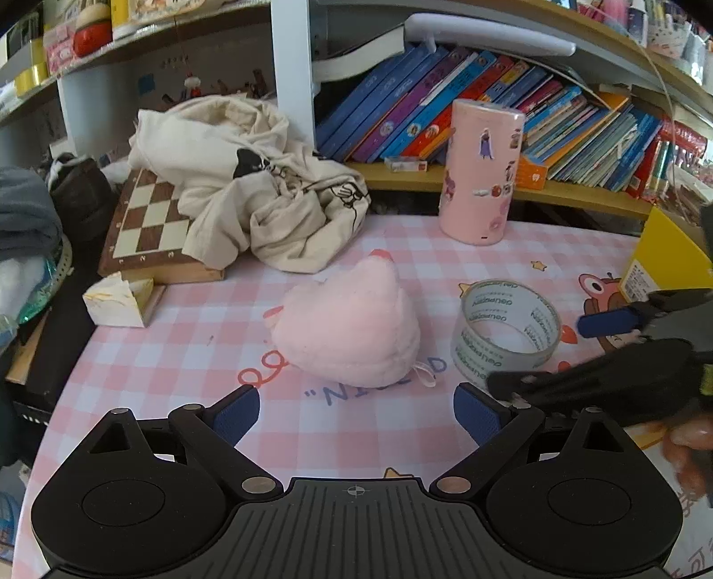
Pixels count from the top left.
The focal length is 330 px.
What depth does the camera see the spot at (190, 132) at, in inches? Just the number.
10.2

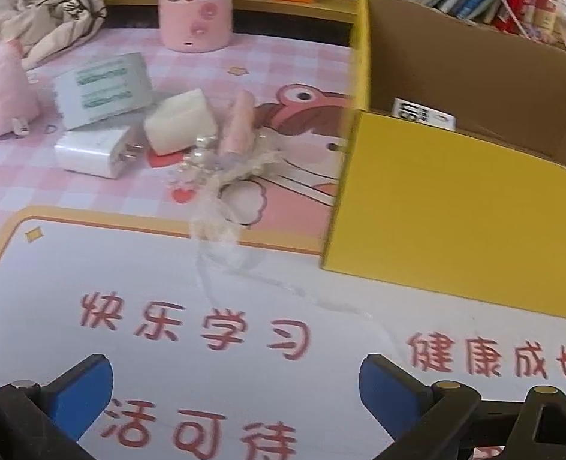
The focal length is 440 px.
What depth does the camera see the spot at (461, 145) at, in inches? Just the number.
7.9

